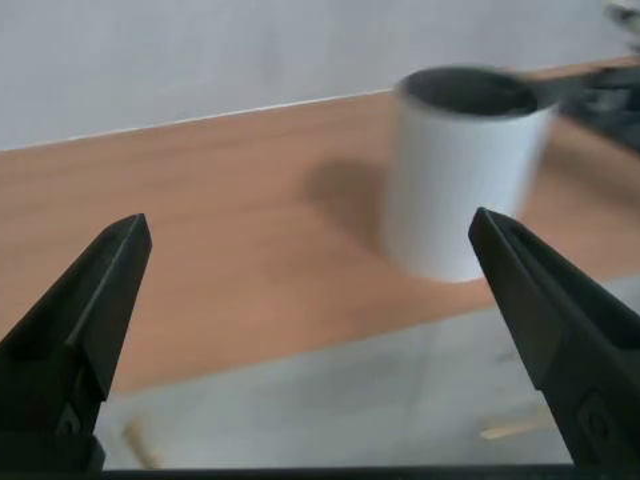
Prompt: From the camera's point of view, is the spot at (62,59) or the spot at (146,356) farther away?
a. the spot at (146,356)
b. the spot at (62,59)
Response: b.

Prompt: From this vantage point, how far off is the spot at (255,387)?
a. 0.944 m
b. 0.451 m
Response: b.

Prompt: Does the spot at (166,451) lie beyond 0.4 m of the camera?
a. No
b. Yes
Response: b.

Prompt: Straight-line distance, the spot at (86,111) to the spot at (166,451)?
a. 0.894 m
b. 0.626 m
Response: b.

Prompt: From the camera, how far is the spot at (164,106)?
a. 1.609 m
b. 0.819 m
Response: b.

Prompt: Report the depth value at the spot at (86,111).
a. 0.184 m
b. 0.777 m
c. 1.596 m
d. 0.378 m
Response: b.

